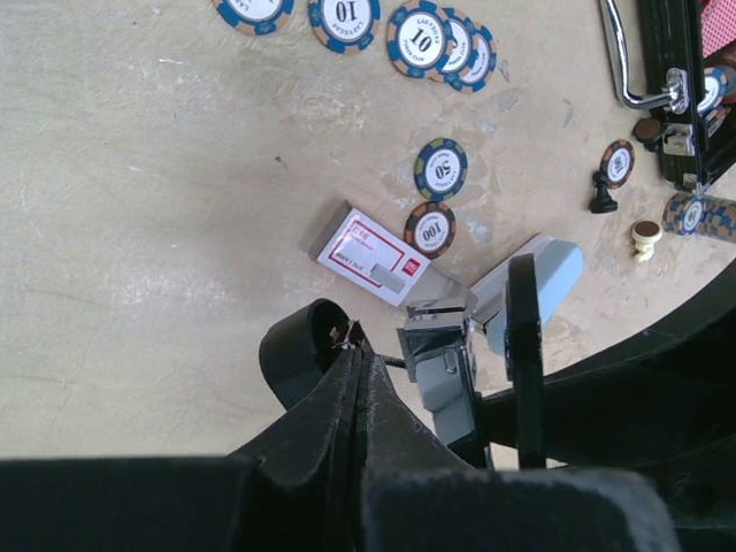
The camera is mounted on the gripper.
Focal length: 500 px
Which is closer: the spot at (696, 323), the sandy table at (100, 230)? The spot at (696, 323), I think.
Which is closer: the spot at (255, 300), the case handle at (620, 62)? The spot at (255, 300), I think.
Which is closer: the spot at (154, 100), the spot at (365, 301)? The spot at (154, 100), I think.
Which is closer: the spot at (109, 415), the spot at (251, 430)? The spot at (109, 415), I think.
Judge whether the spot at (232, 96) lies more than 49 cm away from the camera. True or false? False.
